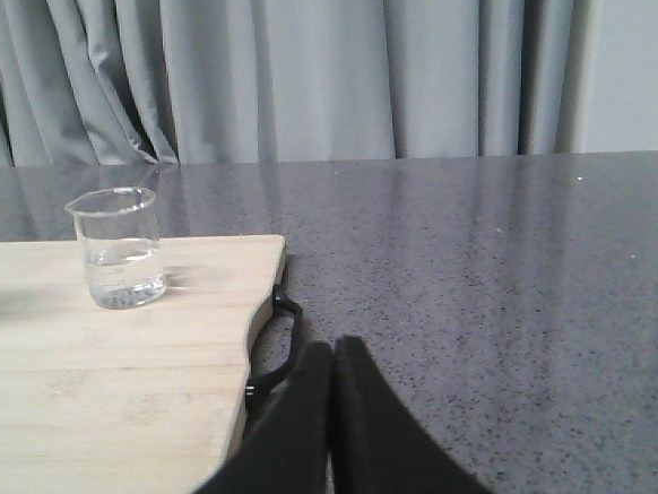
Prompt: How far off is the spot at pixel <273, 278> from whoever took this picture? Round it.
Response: About 36 cm.

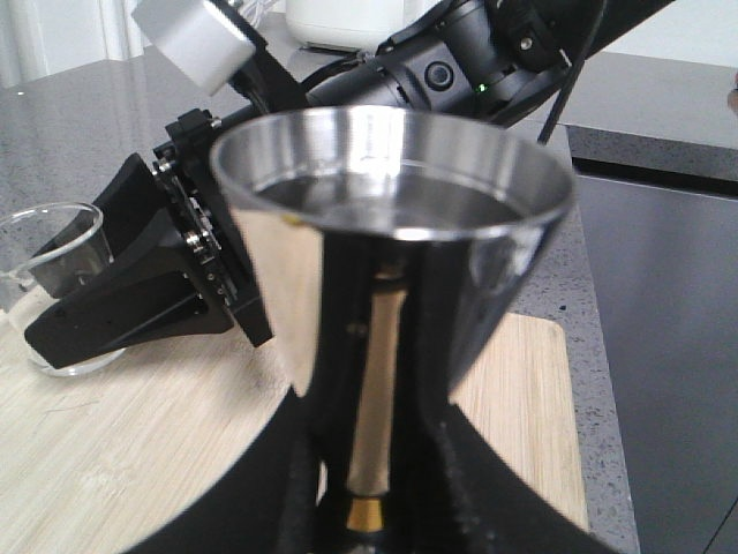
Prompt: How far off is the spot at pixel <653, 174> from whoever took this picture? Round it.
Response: About 70 cm.

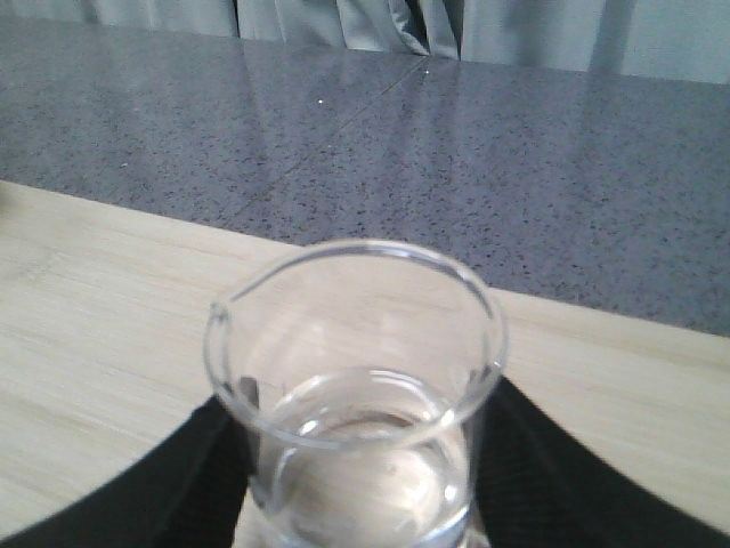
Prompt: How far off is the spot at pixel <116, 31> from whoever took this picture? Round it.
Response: About 60 cm.

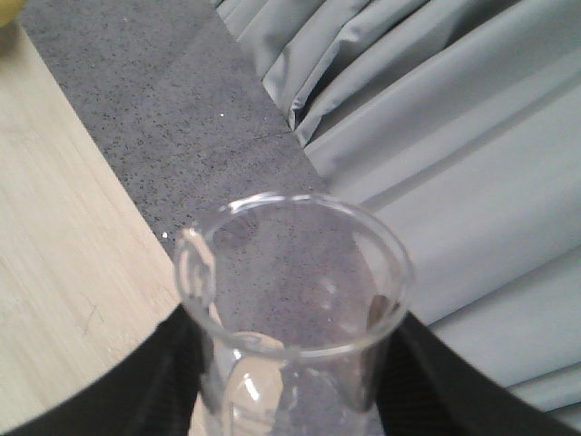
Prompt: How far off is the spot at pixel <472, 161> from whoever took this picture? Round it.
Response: About 56 cm.

